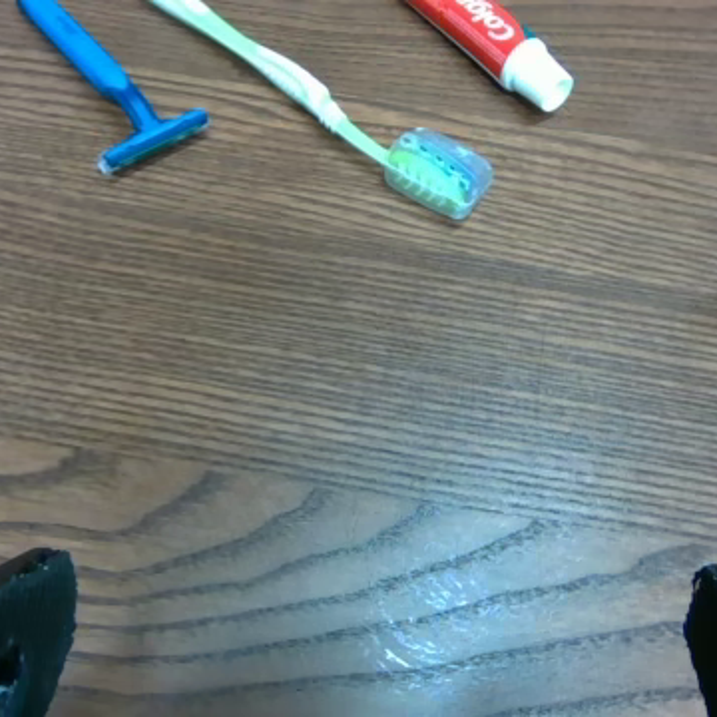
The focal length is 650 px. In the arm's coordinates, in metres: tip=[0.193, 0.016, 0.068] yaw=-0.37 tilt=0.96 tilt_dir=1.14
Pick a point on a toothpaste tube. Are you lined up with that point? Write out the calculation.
Toothpaste tube: pixel (510, 58)
Spot straight below the gripper: (343, 642)
Offset right in the image ≈ 0.058 m
Offset up in the image ≈ 0.213 m
Image right, in the arm's axes = (cos(yaw), sin(yaw)) = (cos(-0.37), sin(-0.37)) = (0.932, -0.362)
Image up, in the arm's axes = (-sin(yaw), cos(yaw)) = (0.362, 0.932)
Move = offset right · image right + offset up · image up = 0.058 · (0.932, -0.362) + 0.213 · (0.362, 0.932) = (0.131, 0.178) m
Goal = tip + move = (0.193, 0.016) + (0.131, 0.178) = (0.324, 0.194) m
Distance to move = √(0.131² + 0.178²) = 0.221 m
Lined up (within 0.02 m)? 0.221 ≥ 0.02, so no
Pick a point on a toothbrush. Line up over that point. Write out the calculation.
Toothbrush: pixel (437, 170)
Spot straight below the gripper: (343, 642)
Offset right in the image ≈ 0.026 m
Offset up in the image ≈ 0.153 m
Image right, in the arm's axes = (cos(yaw), sin(yaw)) = (cos(-0.37), sin(-0.37)) = (0.932, -0.362)
Image up, in the arm's axes = (-sin(yaw), cos(yaw)) = (0.362, 0.932)
Move = offset right · image right + offset up · image up = 0.026 · (0.932, -0.362) + 0.153 · (0.362, 0.932) = (0.080, 0.133) m
Goal = tip + move = (0.193, 0.016) + (0.080, 0.133) = (0.273, 0.149) m
Distance to move = √(0.080² + 0.133²) = 0.155 m
Lined up to begin with (within 0.02 m)? 0.155 ≥ 0.02, so no
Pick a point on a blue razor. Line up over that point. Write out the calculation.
Blue razor: pixel (158, 132)
Spot straight below the gripper: (343, 642)
Offset right in the image ≈ -0.072 m
Offset up in the image ≈ 0.163 m
Image right, in the arm's axes = (cos(yaw), sin(yaw)) = (cos(-0.37), sin(-0.37)) = (0.932, -0.362)
Image up, in the arm's axes = (-sin(yaw), cos(yaw)) = (0.362, 0.932)
Move = offset right · image right + offset up · image up = -0.072 · (0.932, -0.362) + 0.163 · (0.362, 0.932) = (-0.008, 0.178) m
Goal = tip + move = (0.193, 0.016) + (-0.008, 0.178) = (0.185, 0.194) m
Distance to move = √((-0.008)² + 0.178²) = 0.178 m
Lined up to begin with (within 0.02 m)? 0.178 ≥ 0.02, so no
